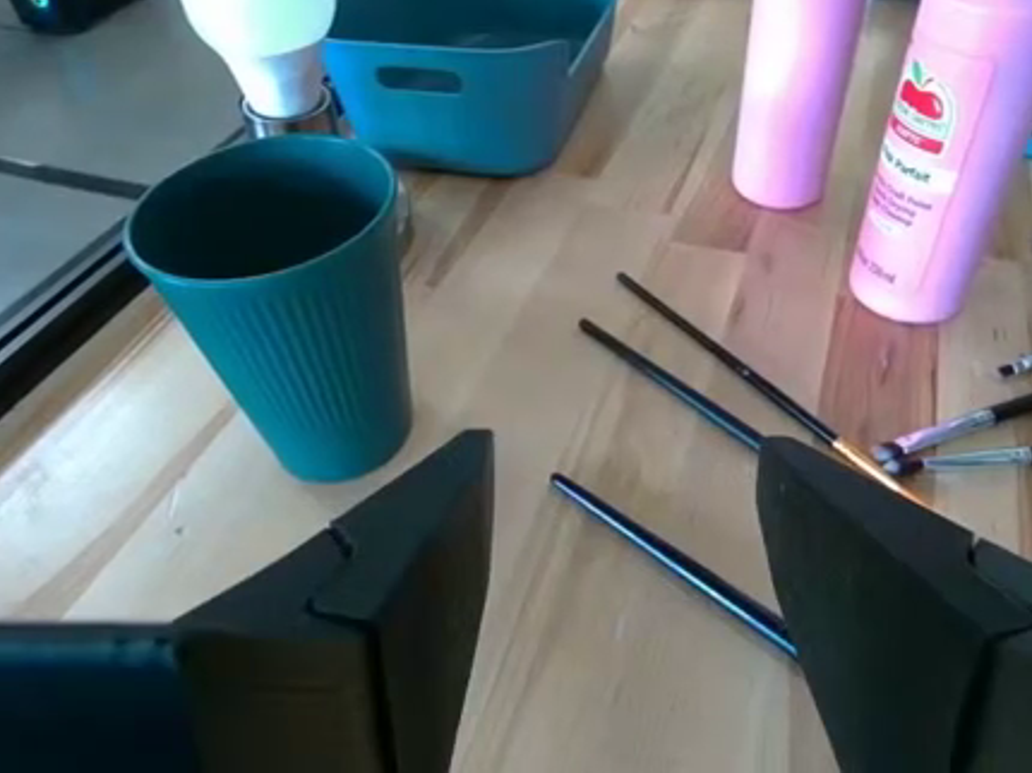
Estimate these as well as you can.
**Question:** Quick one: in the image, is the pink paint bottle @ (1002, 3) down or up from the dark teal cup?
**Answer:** Up.

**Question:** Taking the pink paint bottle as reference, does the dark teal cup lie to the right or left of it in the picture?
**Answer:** Left.

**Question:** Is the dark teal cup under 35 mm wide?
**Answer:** No.

